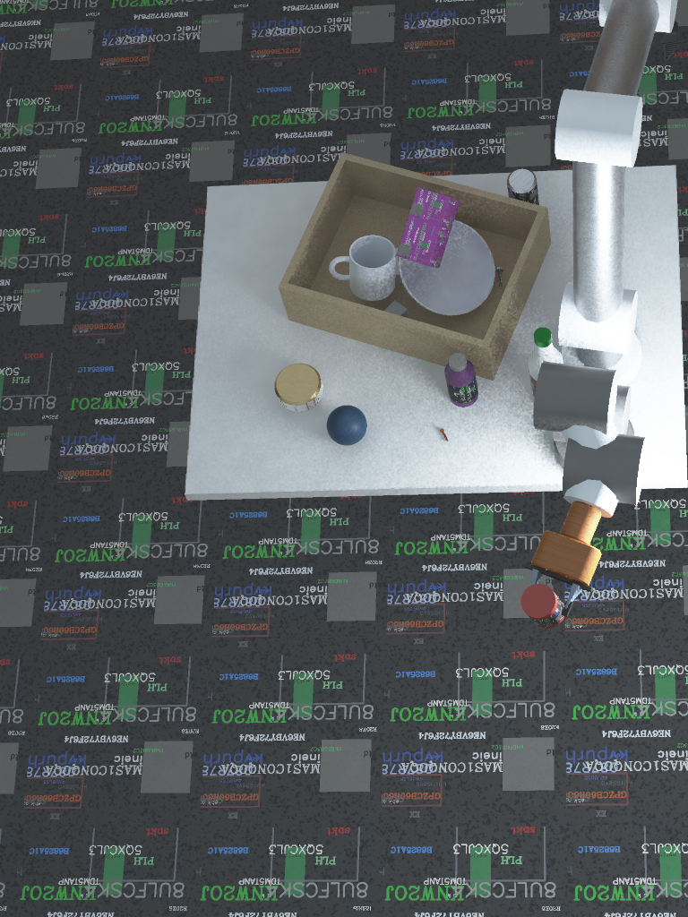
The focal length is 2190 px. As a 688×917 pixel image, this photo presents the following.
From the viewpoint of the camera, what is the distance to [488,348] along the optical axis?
149.51 inches

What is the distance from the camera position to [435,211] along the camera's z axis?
3.853 metres

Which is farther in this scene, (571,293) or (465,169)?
(465,169)

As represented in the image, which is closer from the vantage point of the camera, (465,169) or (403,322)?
(403,322)

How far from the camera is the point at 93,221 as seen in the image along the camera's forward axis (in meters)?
5.237

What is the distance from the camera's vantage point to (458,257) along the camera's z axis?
3997 mm

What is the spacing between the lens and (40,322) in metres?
5.132

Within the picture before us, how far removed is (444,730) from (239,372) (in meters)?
1.007

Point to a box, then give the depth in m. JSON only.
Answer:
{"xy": [428, 227], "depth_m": 3.857}

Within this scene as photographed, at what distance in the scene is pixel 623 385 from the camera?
12.634 feet

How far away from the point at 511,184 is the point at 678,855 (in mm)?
1411

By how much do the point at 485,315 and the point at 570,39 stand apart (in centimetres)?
154.8

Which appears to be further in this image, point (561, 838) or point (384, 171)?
point (561, 838)

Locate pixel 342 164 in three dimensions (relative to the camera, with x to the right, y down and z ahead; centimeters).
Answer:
(-0.2, -53.7, 400.1)

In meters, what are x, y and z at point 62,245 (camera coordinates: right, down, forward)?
(-0.671, -0.507, 5.219)

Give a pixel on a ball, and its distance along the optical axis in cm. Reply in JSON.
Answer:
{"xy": [347, 424], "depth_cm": 382.4}

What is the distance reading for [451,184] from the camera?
12.957ft

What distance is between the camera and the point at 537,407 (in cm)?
340.6

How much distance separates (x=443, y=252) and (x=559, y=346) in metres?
0.266
